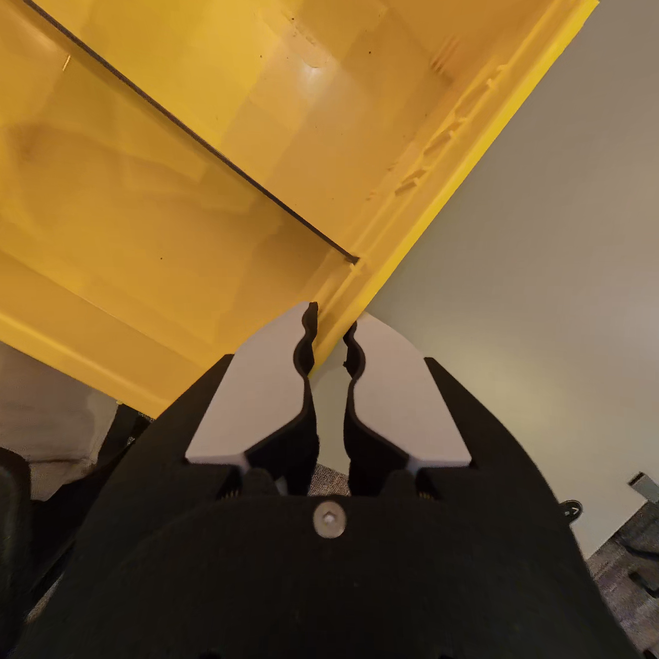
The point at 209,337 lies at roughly 21 cm from the camera.
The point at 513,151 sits 19 cm from the camera.
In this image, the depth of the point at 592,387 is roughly 26 cm.
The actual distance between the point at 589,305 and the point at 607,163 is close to 11 cm.
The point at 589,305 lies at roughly 23 cm from the camera.
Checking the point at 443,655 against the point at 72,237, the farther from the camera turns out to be the point at 72,237.
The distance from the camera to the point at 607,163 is 20 cm.
